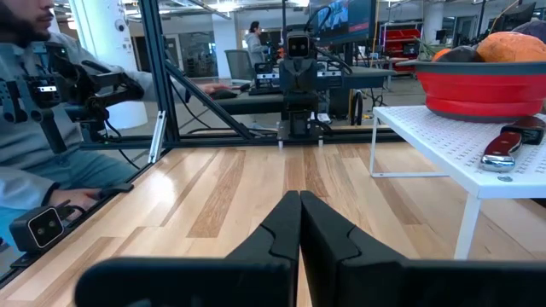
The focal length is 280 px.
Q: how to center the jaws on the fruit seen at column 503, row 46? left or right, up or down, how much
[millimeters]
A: right: 280 millimeters and up: 63 millimeters
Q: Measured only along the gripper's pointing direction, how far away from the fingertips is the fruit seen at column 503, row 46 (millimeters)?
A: 277 millimeters
